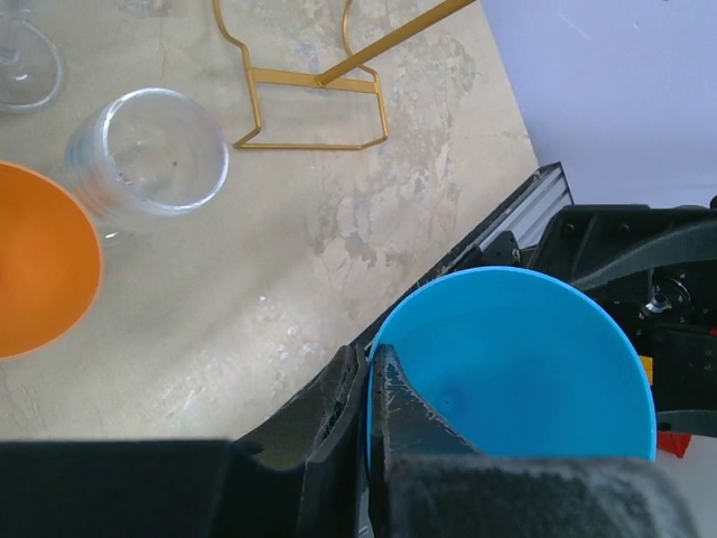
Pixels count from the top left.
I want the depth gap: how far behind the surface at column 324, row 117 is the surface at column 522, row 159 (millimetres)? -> approx. 226 mm
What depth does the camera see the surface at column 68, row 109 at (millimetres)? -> approx. 370 mm
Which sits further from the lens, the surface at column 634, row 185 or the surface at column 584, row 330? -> the surface at column 634, row 185
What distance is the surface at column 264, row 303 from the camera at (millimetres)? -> approx. 458 mm
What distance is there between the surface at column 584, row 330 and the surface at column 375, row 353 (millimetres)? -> approx. 64 mm
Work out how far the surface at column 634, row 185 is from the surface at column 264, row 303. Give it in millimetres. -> approx. 600 mm
